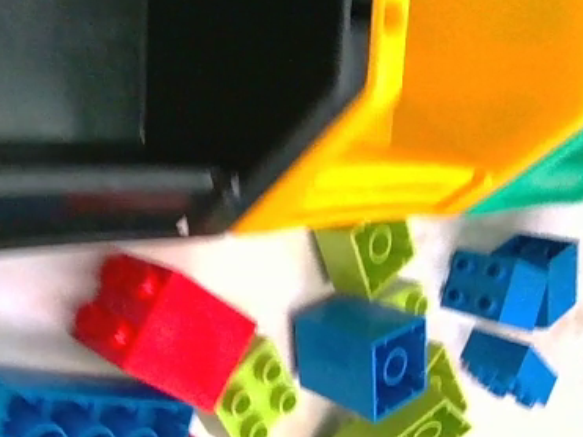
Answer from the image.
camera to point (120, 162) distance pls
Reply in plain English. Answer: Somewhere near 17.3cm.
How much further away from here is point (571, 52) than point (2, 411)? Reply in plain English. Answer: Point (571, 52) is farther by 7.6cm.
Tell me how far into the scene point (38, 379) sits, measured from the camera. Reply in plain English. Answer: The depth is 16.5cm.
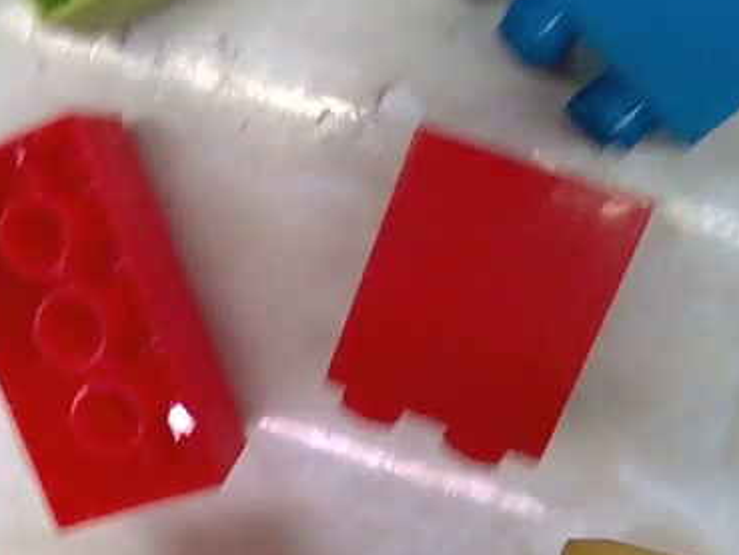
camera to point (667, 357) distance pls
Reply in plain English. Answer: Somewhere near 13.8cm.
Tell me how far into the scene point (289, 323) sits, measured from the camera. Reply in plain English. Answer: The depth is 14.2cm.
